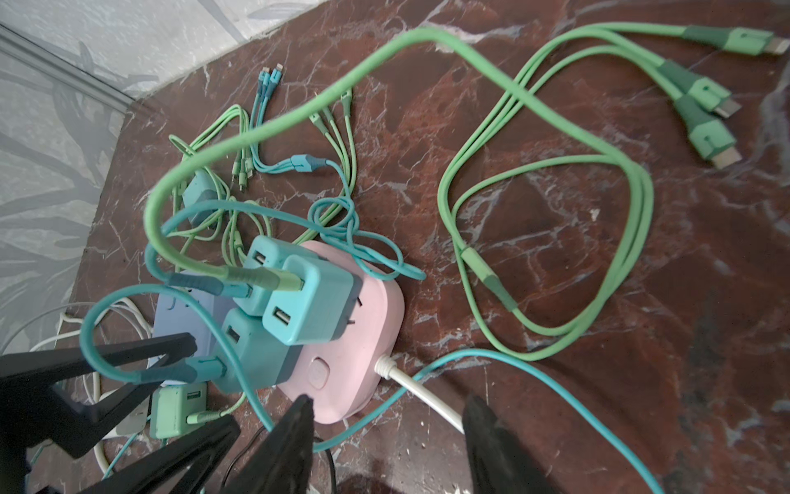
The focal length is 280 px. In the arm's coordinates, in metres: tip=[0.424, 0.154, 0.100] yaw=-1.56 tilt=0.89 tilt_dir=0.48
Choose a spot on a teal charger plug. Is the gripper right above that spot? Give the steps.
Teal charger plug: pixel (267, 357)
Spot straight below the gripper: (453, 376)
Gap right in the image ≈ -0.093 m
Gap up in the image ≈ 0.011 m
Image right, in the arm's axes = (cos(yaw), sin(yaw)) = (cos(-1.56), sin(-1.56)) = (0.011, -1.000)
Image up, in the arm's axes = (-sin(yaw), cos(yaw)) = (1.000, 0.011)
Move = gap right * image right + gap up * image up = -0.093 * (0.011, -1.000) + 0.011 * (1.000, 0.011) = (0.010, 0.093) m
New position = tip + move = (0.424, 0.154) + (0.010, 0.093) = (0.434, 0.247) m
Distance to move = sqrt(0.010^2 + 0.093^2) = 0.094 m
Lined up (within 0.02 m)? 0.094 >= 0.02, so no
